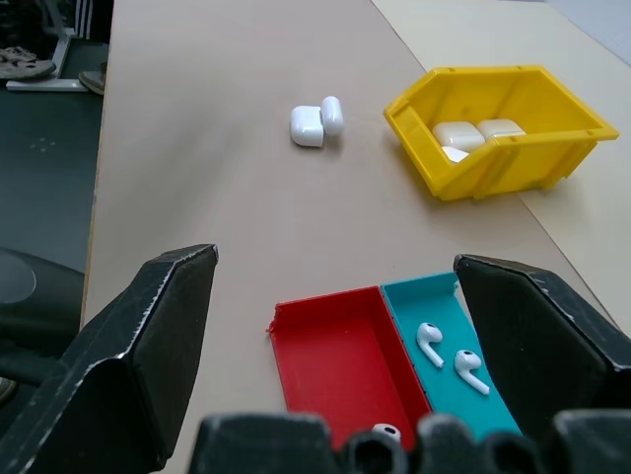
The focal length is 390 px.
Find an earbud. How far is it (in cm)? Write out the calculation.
Position in the image: (428, 333)
Edges: (428, 323), (430, 360)
Span in the image = √((430 − 428)² + (360 − 323)²) = 37 px
Actual span ≈ 2.3 cm
Depth = focal length × actual span / span in the image = 390 × 2.3 / 37 = 24.2 cm
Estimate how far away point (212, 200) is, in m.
0.311
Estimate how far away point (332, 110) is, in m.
0.369
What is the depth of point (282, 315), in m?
0.235
